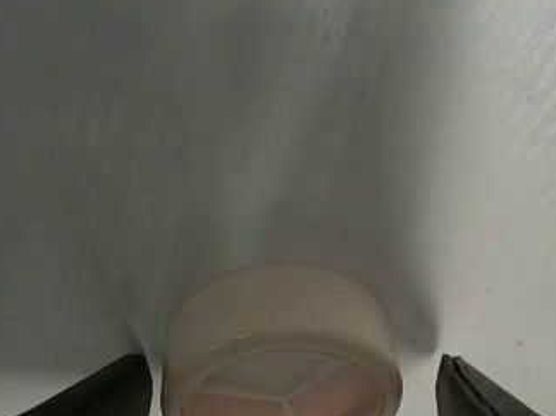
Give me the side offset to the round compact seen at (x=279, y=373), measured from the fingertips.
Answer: Left 0.2 cm.
